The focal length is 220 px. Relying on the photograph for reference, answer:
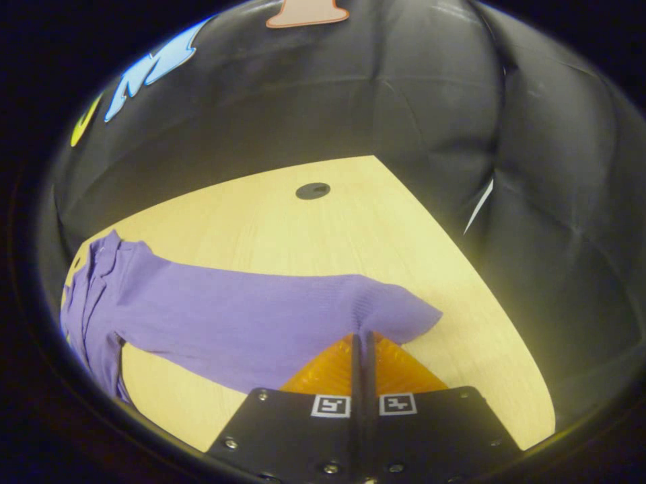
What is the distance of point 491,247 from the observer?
1.174 feet

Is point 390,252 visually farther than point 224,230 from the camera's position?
No

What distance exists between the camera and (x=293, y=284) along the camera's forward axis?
19.7cm

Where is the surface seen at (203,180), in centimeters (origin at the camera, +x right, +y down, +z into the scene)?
(-29.2, -16.4, 44.2)

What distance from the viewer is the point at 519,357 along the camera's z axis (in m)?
0.094

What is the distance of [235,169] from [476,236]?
0.579m

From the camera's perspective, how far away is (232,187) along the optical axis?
420mm

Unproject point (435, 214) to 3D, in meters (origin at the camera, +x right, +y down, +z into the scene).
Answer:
(0.260, -0.076, 0.450)

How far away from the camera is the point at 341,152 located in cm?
43.6

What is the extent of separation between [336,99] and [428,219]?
32.8cm

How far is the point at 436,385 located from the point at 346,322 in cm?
9.5

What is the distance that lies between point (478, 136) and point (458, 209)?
20.0 cm

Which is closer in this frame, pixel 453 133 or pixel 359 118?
pixel 453 133

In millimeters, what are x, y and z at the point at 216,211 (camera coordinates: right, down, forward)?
(-194, -62, 353)

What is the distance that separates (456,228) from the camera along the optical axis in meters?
0.459

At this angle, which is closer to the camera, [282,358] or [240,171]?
[282,358]

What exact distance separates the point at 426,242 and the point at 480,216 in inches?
11.57

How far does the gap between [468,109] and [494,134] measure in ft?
0.270

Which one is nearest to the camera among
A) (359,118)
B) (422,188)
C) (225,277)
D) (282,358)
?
(282,358)

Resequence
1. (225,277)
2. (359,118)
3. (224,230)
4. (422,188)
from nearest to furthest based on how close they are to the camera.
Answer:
(225,277) < (224,230) < (359,118) < (422,188)

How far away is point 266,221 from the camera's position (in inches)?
11.64

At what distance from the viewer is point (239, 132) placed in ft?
1.232

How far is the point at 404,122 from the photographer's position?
346 mm
